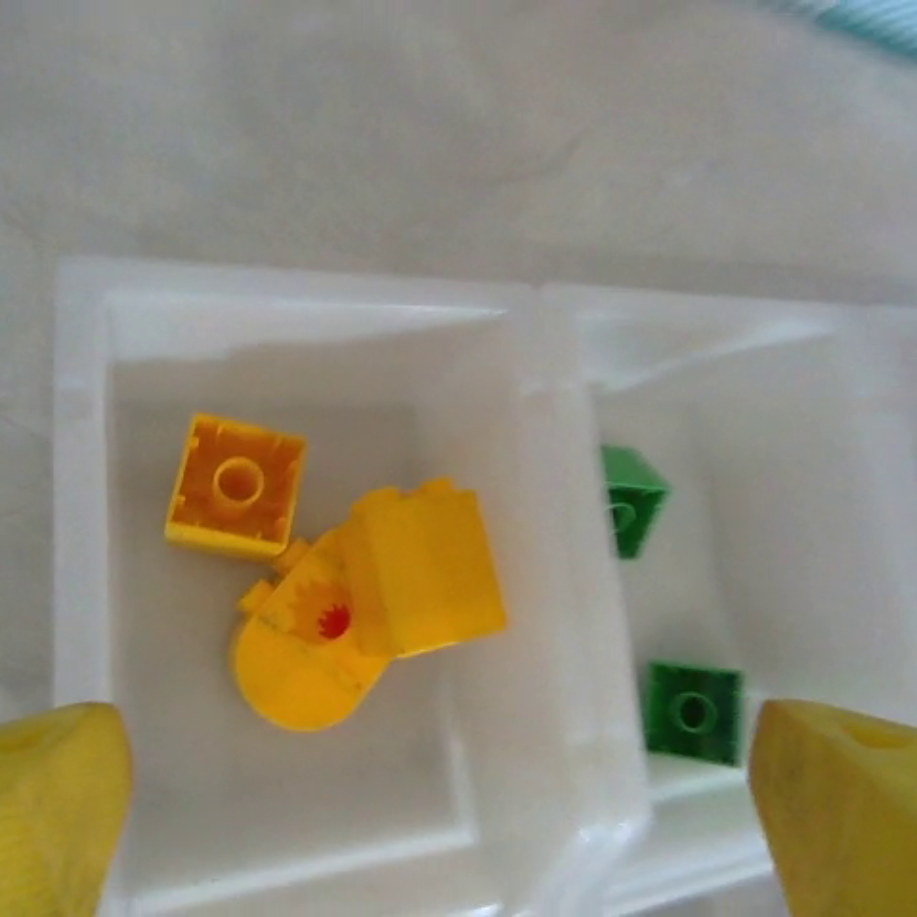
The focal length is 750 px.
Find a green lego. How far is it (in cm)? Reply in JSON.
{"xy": [637, 486], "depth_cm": 25.6}
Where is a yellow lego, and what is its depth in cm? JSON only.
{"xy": [241, 472], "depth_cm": 20.6}
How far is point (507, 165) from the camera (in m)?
0.315
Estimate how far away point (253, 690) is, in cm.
20.1
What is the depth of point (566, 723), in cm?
18.1
